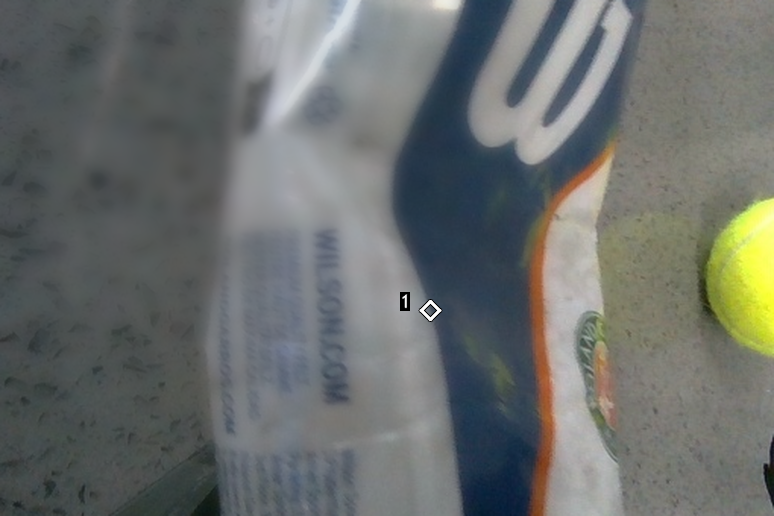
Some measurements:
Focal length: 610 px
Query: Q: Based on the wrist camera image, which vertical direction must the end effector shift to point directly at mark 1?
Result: Move the hand up.
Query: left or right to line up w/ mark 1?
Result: Left, judging by the image.
